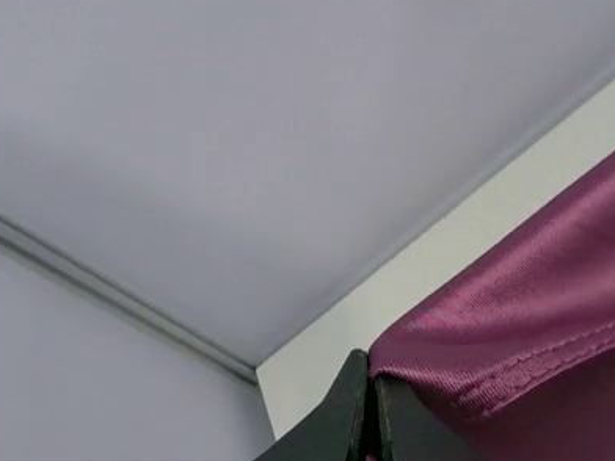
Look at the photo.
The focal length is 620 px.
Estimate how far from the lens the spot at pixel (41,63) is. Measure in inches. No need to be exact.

26 inches

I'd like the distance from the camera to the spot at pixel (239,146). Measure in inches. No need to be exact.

30 inches

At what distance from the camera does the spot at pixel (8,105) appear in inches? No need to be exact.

26 inches

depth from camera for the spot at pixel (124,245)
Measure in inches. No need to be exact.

31 inches

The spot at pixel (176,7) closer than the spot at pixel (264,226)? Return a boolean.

True

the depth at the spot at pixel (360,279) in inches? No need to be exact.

36 inches

